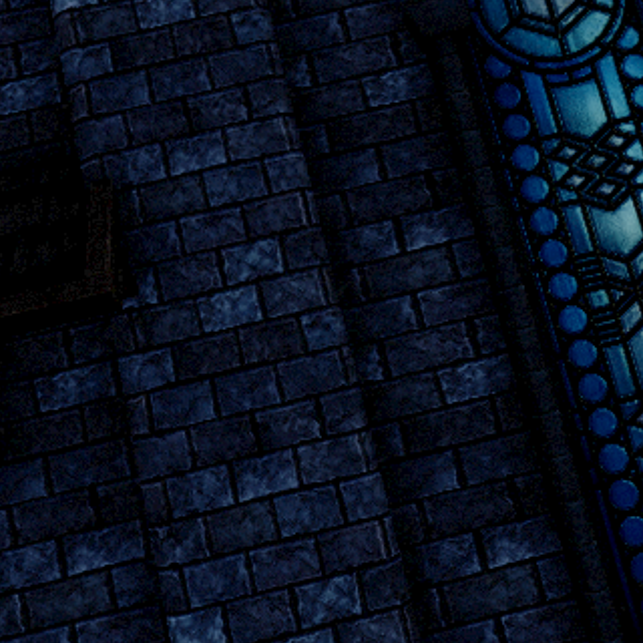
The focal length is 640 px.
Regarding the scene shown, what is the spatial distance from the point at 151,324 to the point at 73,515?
977 mm

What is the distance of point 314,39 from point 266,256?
1200 mm

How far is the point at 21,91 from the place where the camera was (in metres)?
3.17

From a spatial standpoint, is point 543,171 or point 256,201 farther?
point 543,171

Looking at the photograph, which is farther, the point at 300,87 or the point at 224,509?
the point at 300,87

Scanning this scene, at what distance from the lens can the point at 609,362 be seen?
313cm

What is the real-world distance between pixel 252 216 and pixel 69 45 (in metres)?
1.22

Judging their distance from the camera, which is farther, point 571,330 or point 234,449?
point 571,330

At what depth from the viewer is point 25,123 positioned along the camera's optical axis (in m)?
3.16

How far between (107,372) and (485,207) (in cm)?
196

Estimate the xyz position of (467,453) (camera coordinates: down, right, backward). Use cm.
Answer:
(60, 68, -309)

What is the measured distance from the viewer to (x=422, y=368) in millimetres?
3105

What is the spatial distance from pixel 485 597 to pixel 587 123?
233cm

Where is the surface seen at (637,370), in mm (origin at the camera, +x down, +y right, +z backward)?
(223, 1518, -3124)

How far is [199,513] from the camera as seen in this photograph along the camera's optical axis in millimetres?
2871

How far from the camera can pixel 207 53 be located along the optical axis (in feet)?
9.71

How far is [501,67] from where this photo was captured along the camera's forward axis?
3191 millimetres

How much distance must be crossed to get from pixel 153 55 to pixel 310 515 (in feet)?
7.32

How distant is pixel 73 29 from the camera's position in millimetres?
2969

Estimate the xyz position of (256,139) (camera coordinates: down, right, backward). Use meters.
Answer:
(-0.86, -0.31, -2.94)

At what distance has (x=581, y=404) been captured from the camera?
3.12m
